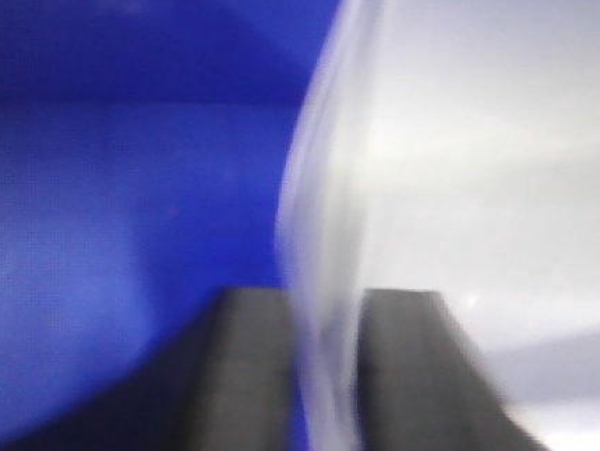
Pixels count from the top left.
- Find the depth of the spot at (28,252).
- Around 292 mm.
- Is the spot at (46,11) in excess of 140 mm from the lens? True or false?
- True.
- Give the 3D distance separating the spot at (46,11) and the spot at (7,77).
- Around 44 mm.
